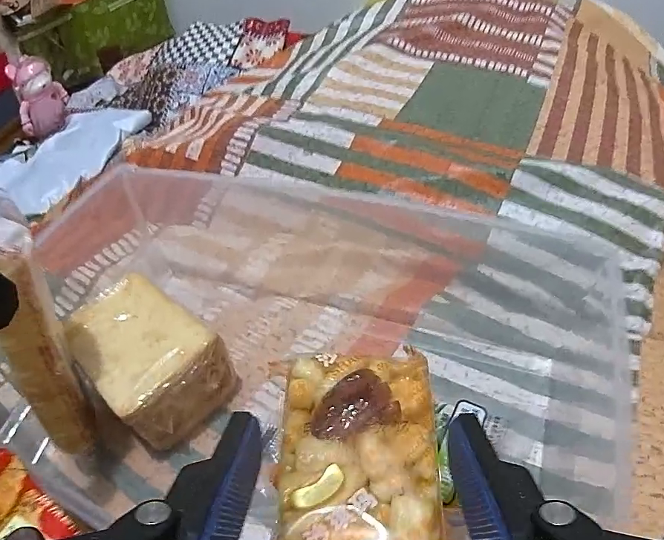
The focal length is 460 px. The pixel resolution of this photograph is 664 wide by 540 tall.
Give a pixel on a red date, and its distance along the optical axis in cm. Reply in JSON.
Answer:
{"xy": [357, 469], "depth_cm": 12.0}

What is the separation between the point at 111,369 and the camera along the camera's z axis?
175mm

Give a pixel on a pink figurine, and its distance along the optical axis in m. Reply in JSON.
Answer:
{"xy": [38, 93], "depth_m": 0.832}

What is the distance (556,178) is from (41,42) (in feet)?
5.53

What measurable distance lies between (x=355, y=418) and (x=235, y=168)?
274mm

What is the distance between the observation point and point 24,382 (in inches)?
5.68

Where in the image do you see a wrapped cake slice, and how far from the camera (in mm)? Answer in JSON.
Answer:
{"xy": [157, 357], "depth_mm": 178}

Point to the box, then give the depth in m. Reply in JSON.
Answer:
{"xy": [365, 209], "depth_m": 0.197}

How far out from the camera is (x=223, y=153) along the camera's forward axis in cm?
36.2

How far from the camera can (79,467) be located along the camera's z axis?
180 millimetres

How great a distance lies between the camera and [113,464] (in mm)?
181

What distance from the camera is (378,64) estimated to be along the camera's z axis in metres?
0.41

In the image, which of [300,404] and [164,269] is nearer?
[300,404]

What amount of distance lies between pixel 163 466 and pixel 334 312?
11.8cm

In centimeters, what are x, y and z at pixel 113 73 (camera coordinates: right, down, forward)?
(-55.8, -51.2, 100.8)

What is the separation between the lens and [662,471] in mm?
152

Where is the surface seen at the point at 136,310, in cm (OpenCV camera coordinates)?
(-9.0, 1.7, 19.8)

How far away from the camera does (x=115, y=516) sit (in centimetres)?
16.1

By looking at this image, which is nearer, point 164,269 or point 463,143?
point 164,269

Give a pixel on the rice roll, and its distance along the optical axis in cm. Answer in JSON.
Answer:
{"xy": [41, 342], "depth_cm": 14.1}

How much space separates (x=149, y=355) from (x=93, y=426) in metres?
0.04

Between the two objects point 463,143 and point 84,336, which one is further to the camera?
point 463,143
